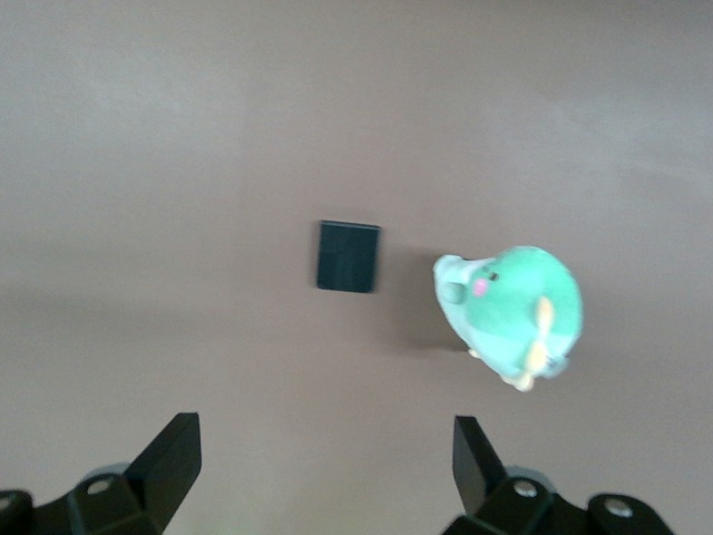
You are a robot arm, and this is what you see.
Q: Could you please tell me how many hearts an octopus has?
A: Three hearts.
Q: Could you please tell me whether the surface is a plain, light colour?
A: Yes, it is.
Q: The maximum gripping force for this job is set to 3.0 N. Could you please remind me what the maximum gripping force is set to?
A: 3.0 N
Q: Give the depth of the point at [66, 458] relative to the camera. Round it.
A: 59 centimetres
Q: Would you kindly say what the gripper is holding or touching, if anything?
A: Nothing at the moment.
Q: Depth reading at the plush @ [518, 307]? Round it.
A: 37 centimetres
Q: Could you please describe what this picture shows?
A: A teal plush toy and a small dark rectangular object rest on a plain greyish surface, with two black gripper fingers visible at the bottom.
